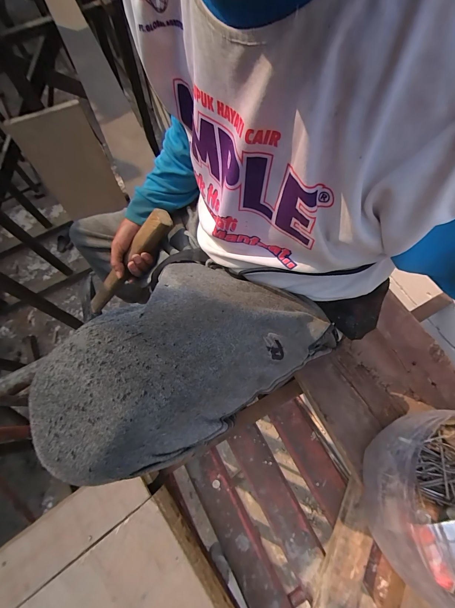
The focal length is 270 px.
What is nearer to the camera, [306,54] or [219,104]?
[306,54]

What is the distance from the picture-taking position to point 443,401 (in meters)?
0.522

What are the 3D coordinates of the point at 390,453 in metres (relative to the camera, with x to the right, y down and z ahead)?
(0.234, 0.214, 0.389)

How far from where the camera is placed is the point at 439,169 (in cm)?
15.2

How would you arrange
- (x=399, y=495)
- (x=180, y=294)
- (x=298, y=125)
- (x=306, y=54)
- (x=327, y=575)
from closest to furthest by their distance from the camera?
(x=306, y=54)
(x=298, y=125)
(x=180, y=294)
(x=399, y=495)
(x=327, y=575)

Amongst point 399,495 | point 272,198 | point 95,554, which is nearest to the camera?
point 272,198

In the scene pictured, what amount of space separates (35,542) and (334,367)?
0.559 metres

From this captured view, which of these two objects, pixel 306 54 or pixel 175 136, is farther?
pixel 175 136

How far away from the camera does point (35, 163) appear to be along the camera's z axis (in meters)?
1.746

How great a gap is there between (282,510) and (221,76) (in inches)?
26.78

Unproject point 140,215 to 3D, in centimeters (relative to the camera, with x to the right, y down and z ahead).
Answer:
(-16.3, -16.5, 50.7)

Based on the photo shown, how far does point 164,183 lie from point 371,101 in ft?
1.345

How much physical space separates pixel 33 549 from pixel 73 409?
16.11 inches

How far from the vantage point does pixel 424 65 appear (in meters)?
0.132

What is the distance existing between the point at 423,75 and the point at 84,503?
57.9cm

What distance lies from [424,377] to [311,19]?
61.1 cm

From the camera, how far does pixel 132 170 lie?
2.562 ft

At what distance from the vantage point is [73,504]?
0.402 meters

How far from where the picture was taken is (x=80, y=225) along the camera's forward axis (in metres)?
0.646

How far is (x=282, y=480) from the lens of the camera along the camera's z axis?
559mm

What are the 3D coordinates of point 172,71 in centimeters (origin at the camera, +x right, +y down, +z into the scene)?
(-5.4, -22.6, 26.4)

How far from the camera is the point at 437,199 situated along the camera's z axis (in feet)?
0.527
